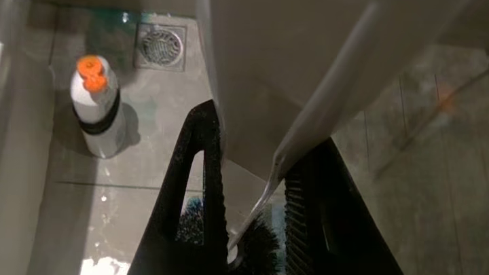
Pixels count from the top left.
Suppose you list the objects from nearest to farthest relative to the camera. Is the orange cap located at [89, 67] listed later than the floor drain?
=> no
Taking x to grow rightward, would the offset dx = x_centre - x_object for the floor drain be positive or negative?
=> positive
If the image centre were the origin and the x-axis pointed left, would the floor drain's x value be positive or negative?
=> positive
